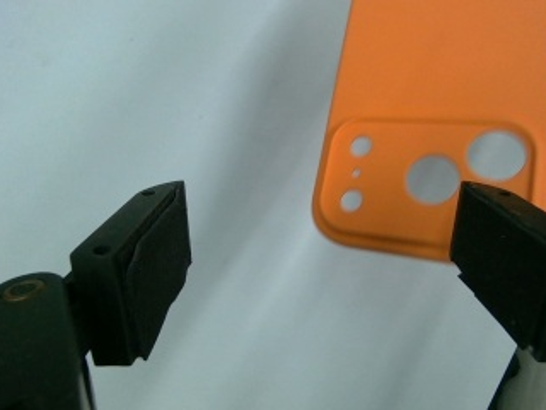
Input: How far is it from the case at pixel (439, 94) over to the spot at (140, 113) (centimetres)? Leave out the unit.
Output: 17.4
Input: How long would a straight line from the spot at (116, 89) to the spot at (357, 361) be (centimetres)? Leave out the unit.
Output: 22.7
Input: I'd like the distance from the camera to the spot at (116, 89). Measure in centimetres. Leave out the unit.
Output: 23.3
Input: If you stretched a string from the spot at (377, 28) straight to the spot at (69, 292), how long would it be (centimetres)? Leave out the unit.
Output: 14.3
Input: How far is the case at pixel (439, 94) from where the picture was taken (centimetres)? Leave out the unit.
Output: 13.5
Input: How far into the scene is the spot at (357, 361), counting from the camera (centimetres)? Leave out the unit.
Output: 23.3
